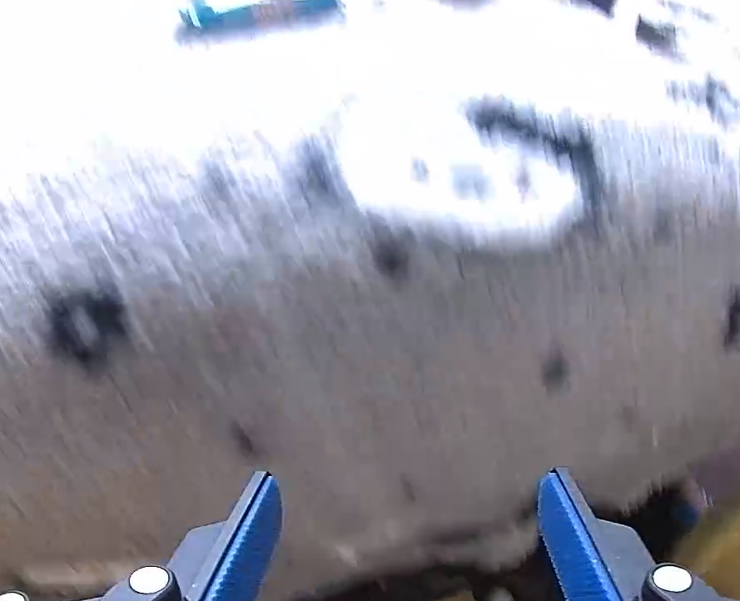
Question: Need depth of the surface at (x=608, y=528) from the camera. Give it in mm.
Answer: 83

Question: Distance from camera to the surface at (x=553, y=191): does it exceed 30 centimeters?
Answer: No.

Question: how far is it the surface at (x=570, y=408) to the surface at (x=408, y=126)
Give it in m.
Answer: 0.120

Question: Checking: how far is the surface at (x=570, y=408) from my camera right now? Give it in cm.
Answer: 17.9

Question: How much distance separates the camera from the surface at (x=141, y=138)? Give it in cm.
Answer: 17.9

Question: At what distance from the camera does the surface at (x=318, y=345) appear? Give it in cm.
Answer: 14.9

